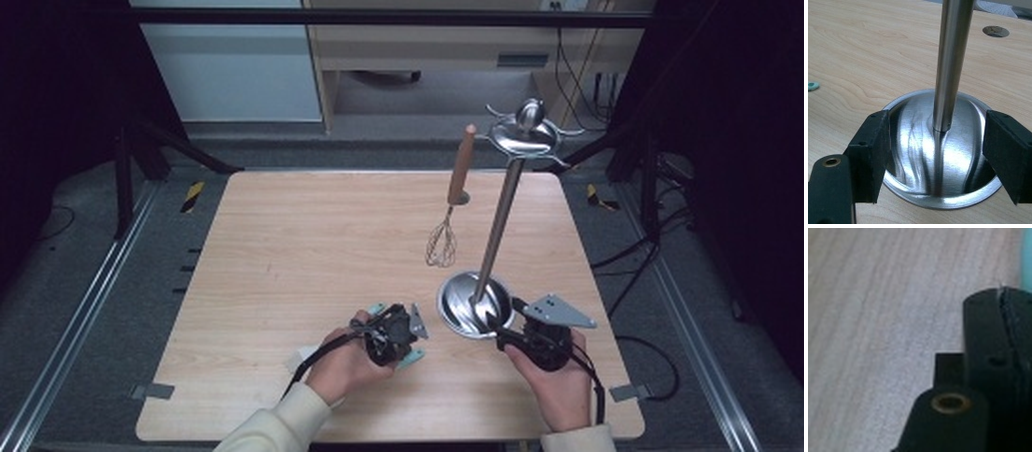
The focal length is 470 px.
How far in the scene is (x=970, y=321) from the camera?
88 millimetres

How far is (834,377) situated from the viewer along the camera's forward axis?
0.399 feet

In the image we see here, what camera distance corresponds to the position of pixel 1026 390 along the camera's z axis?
7.5 cm

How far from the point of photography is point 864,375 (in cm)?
12.0

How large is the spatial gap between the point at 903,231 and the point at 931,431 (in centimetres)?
6.7

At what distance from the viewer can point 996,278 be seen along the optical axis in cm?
11.4

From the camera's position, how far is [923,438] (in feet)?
0.214

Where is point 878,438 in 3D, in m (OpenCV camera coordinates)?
(-0.010, 0.024, 0.119)

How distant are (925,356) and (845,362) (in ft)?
0.068

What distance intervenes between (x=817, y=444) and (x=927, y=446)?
0.066m

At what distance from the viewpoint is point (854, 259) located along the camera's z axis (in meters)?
0.122

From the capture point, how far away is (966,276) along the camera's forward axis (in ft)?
0.379

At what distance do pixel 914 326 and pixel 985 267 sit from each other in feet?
0.075

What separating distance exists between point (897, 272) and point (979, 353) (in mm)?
47

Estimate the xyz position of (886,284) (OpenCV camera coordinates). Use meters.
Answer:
(-0.008, -0.014, 0.120)

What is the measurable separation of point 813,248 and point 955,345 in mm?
46

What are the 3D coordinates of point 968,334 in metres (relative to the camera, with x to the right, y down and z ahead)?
(0.009, -0.001, 0.084)

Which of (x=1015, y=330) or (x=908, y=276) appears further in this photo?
(x=908, y=276)

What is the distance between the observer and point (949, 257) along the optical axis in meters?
0.117
